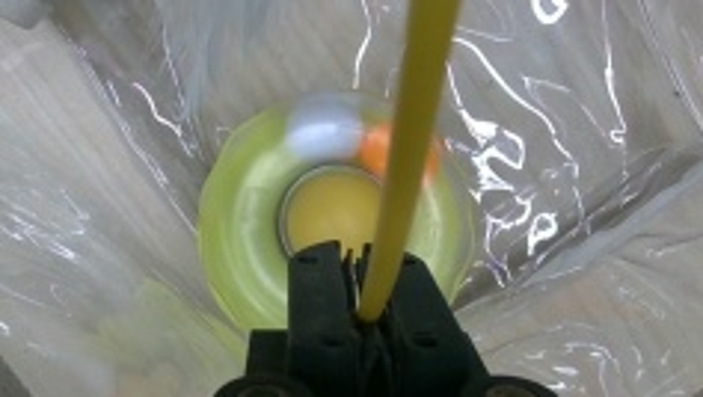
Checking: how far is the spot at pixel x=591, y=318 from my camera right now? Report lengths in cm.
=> 27.7 cm
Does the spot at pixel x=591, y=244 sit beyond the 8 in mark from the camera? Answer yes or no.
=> yes
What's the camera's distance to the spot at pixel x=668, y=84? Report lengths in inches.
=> 10.4 in
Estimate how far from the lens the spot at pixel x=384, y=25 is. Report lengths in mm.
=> 248 mm
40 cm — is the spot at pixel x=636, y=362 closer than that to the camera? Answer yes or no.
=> yes
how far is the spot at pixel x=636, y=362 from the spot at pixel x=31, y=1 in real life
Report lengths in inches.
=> 11.1 in
